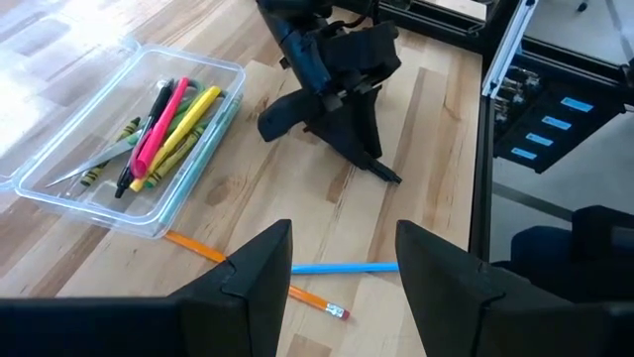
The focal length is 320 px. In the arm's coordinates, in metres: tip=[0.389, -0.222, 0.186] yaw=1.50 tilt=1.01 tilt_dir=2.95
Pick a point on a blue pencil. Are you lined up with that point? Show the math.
Blue pencil: at (346, 267)
Spot straight below the gripper: (289, 341)
Offset right in the picture: about 0.047 m
Offset up in the picture: about 0.060 m
Picture right, in the arm's axes = (cos(yaw), sin(yaw)) = (cos(1.50), sin(1.50)) = (0.071, 0.997)
Picture up, in the arm's axes = (-sin(yaw), cos(yaw)) = (-0.997, 0.071)
Move = offset right * picture right + offset up * picture up = 0.047 * (0.071, 0.997) + 0.060 * (-0.997, 0.071) = (-0.056, 0.051) m
Target = tip + move = (0.389, -0.222) + (-0.056, 0.051) = (0.333, -0.171) m
Length of the move = sqrt((-0.056)^2 + 0.051^2) = 0.076 m
Lined up (within 0.02 m)? 0.076 >= 0.02, so no
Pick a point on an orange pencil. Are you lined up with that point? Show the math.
Orange pencil: at (317, 301)
Spot straight below the gripper: (289, 341)
Offset right in the picture: about 0.021 m
Offset up in the picture: about 0.030 m
Picture right, in the arm's axes = (cos(yaw), sin(yaw)) = (cos(1.50), sin(1.50)) = (0.071, 0.997)
Picture up, in the arm's axes = (-sin(yaw), cos(yaw)) = (-0.997, 0.071)
Move = offset right * picture right + offset up * picture up = 0.021 * (0.071, 0.997) + 0.030 * (-0.997, 0.071) = (-0.028, 0.023) m
Target = tip + move = (0.389, -0.222) + (-0.028, 0.023) = (0.361, -0.199) m
Length of the move = sqrt((-0.028)^2 + 0.023^2) = 0.036 m
Lined up (within 0.02 m)? 0.036 >= 0.02, so no
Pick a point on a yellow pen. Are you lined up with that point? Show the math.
Yellow pen: at (183, 127)
Spot straight below the gripper: (289, 341)
Offset right in the picture: about -0.121 m
Offset up in the picture: about 0.187 m
Picture right, in the arm's axes = (cos(yaw), sin(yaw)) = (cos(1.50), sin(1.50)) = (0.071, 0.997)
Picture up, in the arm's axes = (-sin(yaw), cos(yaw)) = (-0.997, 0.071)
Move = offset right * picture right + offset up * picture up = -0.121 * (0.071, 0.997) + 0.187 * (-0.997, 0.071) = (-0.195, -0.107) m
Target = tip + move = (0.389, -0.222) + (-0.195, -0.107) = (0.194, -0.329) m
Length of the move = sqrt((-0.195)^2 + (-0.107)^2) = 0.222 m
Lined up (within 0.02 m)? 0.222 >= 0.02, so no
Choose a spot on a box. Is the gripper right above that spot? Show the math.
Box: at (203, 160)
Spot straight below the gripper: (289, 341)
Offset right in the picture: about -0.098 m
Offset up in the picture: about 0.162 m
Picture right, in the arm's axes = (cos(yaw), sin(yaw)) = (cos(1.50), sin(1.50)) = (0.071, 0.997)
Picture up, in the arm's axes = (-sin(yaw), cos(yaw)) = (-0.997, 0.071)
Move = offset right * picture right + offset up * picture up = -0.098 * (0.071, 0.997) + 0.162 * (-0.997, 0.071) = (-0.168, -0.086) m
Target = tip + move = (0.389, -0.222) + (-0.168, -0.086) = (0.221, -0.308) m
Length of the move = sqrt((-0.168)^2 + (-0.086)^2) = 0.189 m
Lined up (within 0.02 m)? 0.189 >= 0.02, so no
